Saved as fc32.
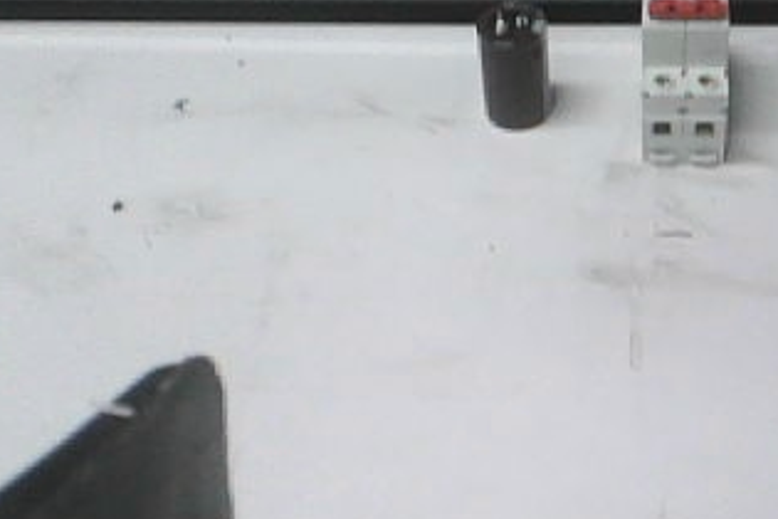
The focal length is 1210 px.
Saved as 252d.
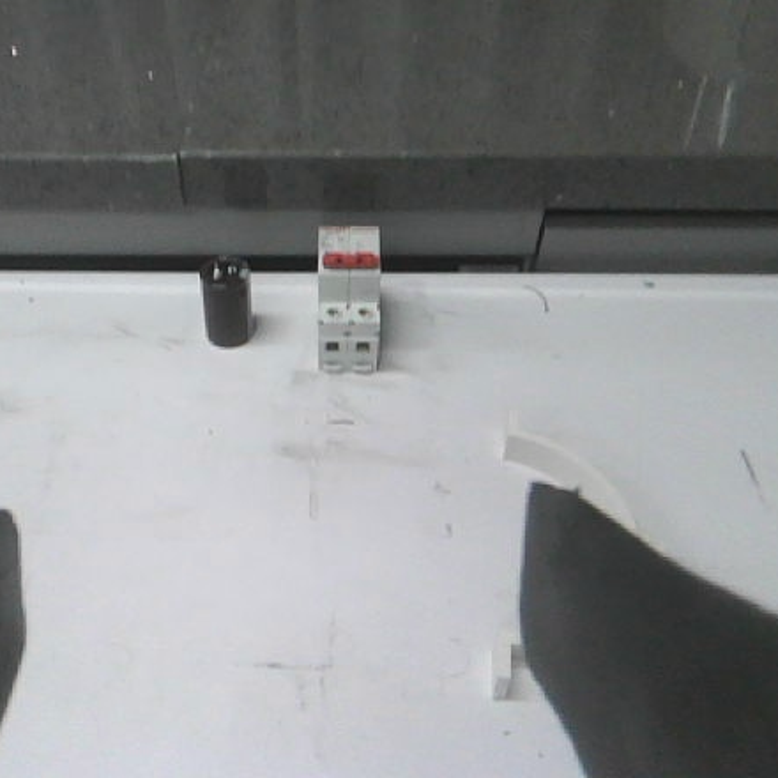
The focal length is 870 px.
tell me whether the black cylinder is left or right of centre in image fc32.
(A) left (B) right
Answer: (B)
